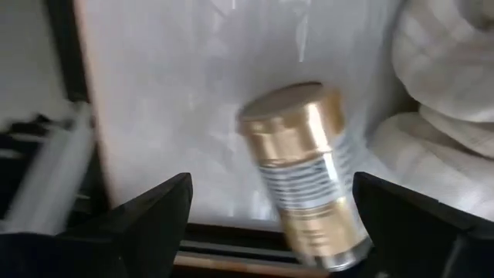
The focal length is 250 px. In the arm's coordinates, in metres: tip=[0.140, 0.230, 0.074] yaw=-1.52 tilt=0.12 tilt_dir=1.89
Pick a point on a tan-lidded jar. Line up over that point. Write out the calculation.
Tan-lidded jar: pixel (304, 167)
Spot straight below the gripper: (277, 151)
Offset right in the picture: about 0.016 m
Offset up in the picture: about -0.009 m
Picture right, in the arm's axes = (cos(yaw), sin(yaw)) = (cos(-1.52), sin(-1.52)) = (0.051, -0.999)
Picture up, in the arm's axes = (-sin(yaw), cos(yaw)) = (0.999, 0.051)
Move = offset right * picture right + offset up * picture up = 0.016 * (0.051, -0.999) + (-0.009) * (0.999, 0.051) = (-0.008, -0.016) m
Target = tip + move = (0.140, 0.230) + (-0.008, -0.016) = (0.132, 0.214) m
Distance to move = sqrt((-0.008)^2 + (-0.016)^2) = 0.018 m
Lined up to begin with (within 0.02 m)? 0.018 < 0.02, so yes
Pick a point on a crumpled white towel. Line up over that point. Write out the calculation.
Crumpled white towel: pixel (440, 85)
Spot straight below the gripper: (277, 151)
Offset right in the picture: about 0.076 m
Offset up in the picture: about 0.038 m
Picture right, in the arm's axes = (cos(yaw), sin(yaw)) = (cos(-1.52), sin(-1.52)) = (0.051, -0.999)
Picture up, in the arm's axes = (-sin(yaw), cos(yaw)) = (0.999, 0.051)
Move = offset right * picture right + offset up * picture up = 0.076 * (0.051, -0.999) + 0.038 * (0.999, 0.051) = (0.042, -0.074) m
Target = tip + move = (0.140, 0.230) + (0.042, -0.074) = (0.182, 0.156) m
Distance to move = sqrt(0.042^2 + (-0.074)^2) = 0.085 m
Lined up to begin with (within 0.02 m)? 0.085 >= 0.02, so no
